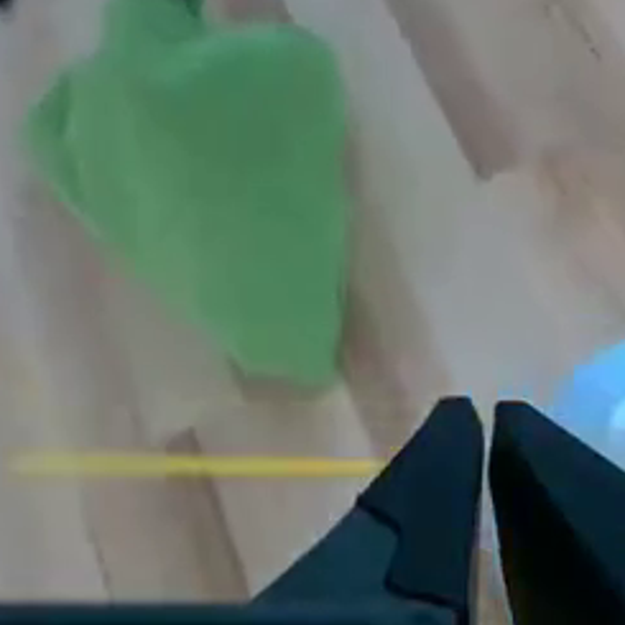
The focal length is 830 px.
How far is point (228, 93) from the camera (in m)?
0.330
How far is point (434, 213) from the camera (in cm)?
37.1
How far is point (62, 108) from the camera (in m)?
0.397
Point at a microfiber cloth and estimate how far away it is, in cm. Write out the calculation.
Pixel: (187, 128)
Endpoints: (141, 282), (333, 58)
Span in pixels = √((333 − 141)² + (282 − 58)²) = 295 px
Real span ≈ 12.7 cm
Distance = focal length × real span ÷ span in pixels = 830 × 12.7 ÷ 295 = 35.7 cm
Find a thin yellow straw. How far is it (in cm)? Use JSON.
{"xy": [39, 463], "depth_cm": 36.8}
